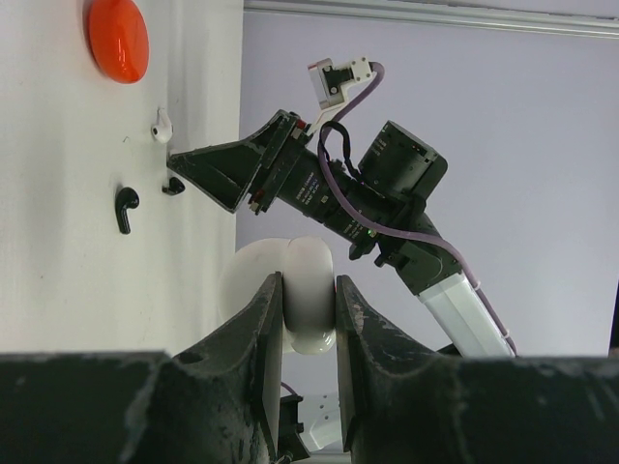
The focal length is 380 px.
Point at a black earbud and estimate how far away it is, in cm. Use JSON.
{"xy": [128, 198], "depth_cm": 25.7}
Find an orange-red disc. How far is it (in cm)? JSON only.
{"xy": [117, 28], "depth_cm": 20.9}
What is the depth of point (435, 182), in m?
0.35
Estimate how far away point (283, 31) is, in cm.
80.1
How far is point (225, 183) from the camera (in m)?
0.34
